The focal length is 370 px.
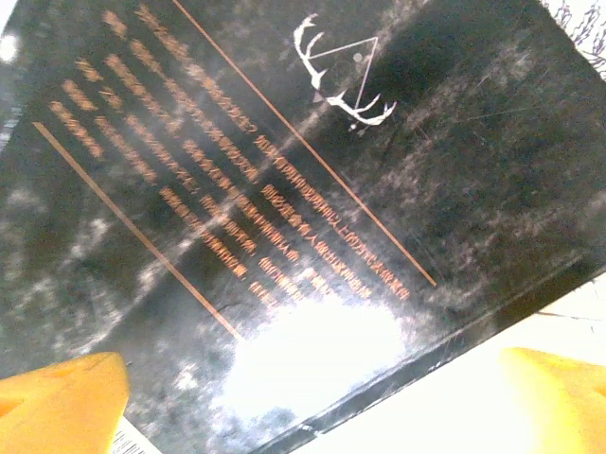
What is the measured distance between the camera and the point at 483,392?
0.108 m

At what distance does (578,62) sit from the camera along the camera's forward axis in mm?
82

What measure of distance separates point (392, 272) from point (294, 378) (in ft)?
0.150

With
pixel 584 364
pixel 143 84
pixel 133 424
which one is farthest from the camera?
pixel 133 424

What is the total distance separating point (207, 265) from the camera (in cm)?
10.9

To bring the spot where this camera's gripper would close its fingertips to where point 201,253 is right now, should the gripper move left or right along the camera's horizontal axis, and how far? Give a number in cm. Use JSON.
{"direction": "left", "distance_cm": 3.2}

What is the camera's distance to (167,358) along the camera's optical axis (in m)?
0.120

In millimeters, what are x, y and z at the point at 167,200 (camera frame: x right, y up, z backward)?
(-40, 8, -106)

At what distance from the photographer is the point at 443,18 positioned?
8.6 cm

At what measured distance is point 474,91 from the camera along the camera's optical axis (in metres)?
0.088

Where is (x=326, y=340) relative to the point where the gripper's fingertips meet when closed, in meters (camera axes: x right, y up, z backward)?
(0.005, 0.002, -0.016)

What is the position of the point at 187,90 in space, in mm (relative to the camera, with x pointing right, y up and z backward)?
(-32, 37, -99)

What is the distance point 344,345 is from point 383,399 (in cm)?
2.2

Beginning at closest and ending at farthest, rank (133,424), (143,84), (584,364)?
1. (584,364)
2. (143,84)
3. (133,424)

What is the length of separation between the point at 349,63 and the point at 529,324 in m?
0.085

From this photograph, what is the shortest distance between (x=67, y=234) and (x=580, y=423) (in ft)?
0.453

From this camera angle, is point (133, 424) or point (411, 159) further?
point (133, 424)

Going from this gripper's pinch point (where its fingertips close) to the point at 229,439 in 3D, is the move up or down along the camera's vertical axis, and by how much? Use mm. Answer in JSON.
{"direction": "down", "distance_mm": 37}

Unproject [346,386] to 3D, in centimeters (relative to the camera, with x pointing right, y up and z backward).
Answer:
(1.2, -4.9, -11.2)

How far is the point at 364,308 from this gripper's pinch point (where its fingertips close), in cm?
2.3

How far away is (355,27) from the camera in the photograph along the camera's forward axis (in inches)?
3.52

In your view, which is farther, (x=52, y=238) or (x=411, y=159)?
(x=52, y=238)

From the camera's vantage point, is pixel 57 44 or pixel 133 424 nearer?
pixel 57 44

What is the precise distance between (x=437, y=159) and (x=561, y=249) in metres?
0.039

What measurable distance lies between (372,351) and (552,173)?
0.219 feet

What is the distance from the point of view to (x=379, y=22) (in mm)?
88

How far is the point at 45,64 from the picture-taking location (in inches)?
4.07
